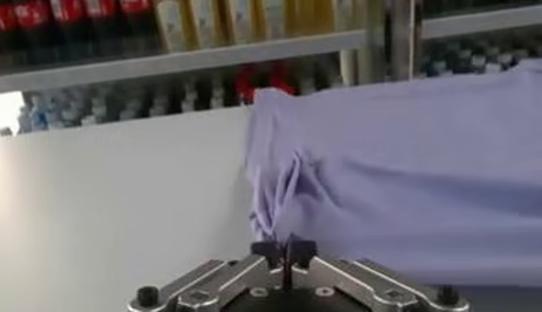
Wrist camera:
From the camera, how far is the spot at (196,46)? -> 97.0 centimeters.
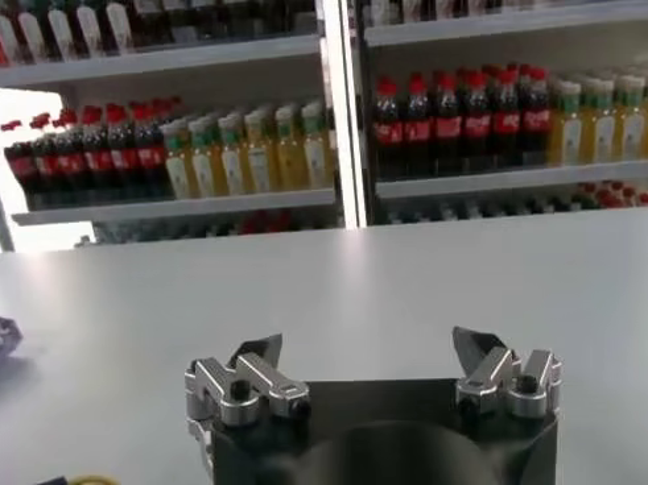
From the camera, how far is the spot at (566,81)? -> 109.6 centimeters.
